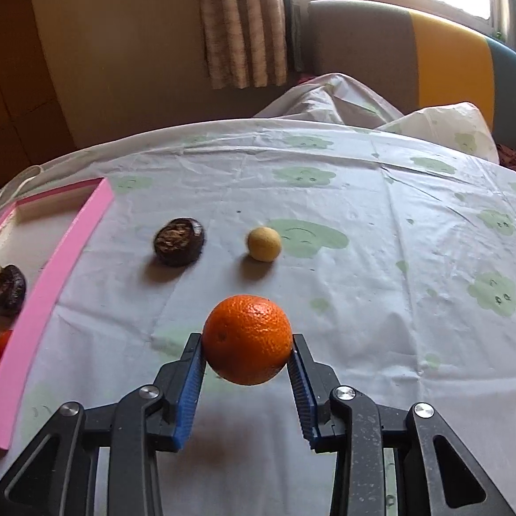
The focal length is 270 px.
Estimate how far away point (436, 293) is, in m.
0.163
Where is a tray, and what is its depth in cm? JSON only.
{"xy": [43, 233], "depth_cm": 26.9}
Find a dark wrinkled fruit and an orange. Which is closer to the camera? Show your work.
Dark wrinkled fruit: pixel (180, 241), depth ≈ 20.0 cm
Orange: pixel (246, 338), depth ≈ 9.9 cm
Depths: 9.9 < 20.0
Closer: orange
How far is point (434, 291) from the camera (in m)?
0.164
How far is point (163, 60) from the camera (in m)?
0.957
